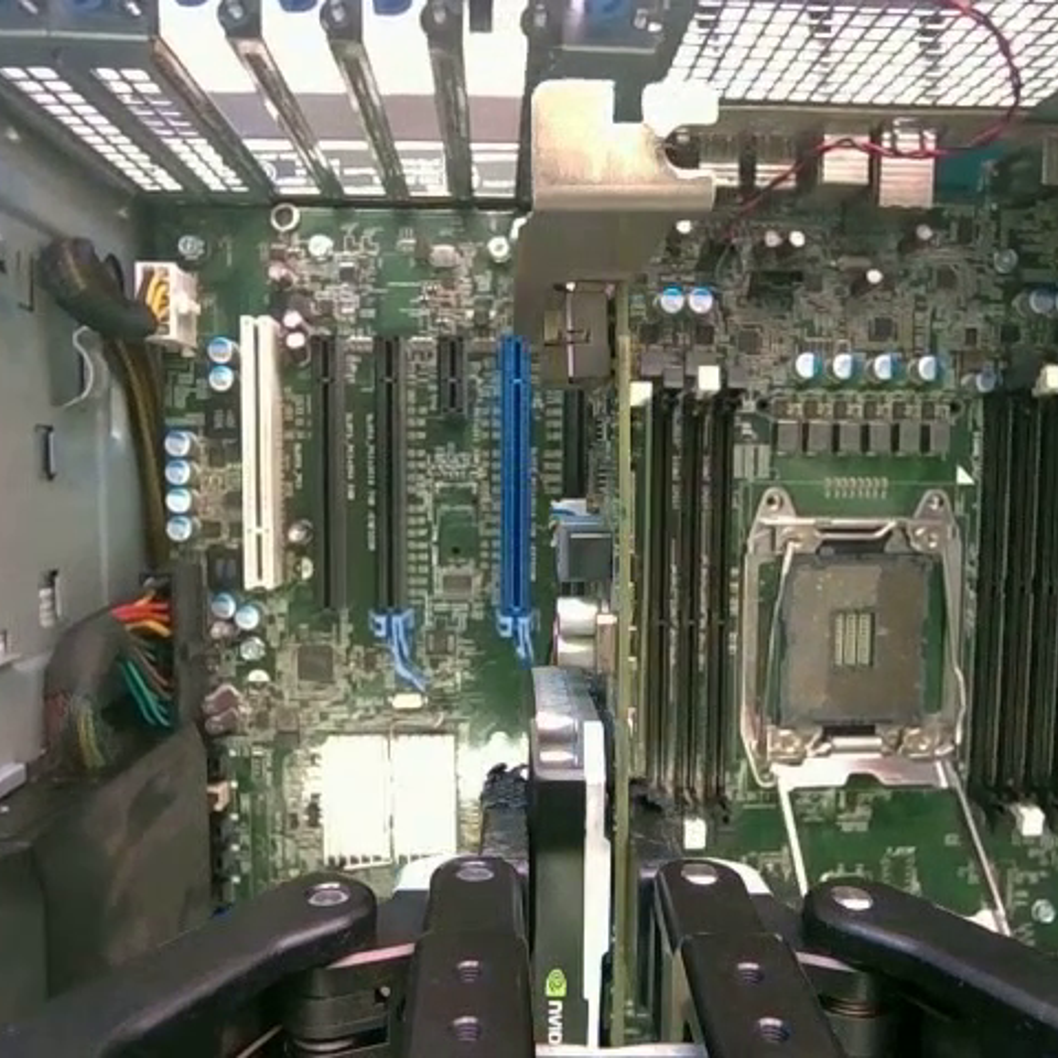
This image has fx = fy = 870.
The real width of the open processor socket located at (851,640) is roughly 7.6 cm.
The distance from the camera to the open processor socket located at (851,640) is 29.7 cm.
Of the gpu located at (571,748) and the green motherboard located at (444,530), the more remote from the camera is the green motherboard.
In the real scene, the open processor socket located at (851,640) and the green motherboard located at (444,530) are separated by 14.4 cm, point to point.
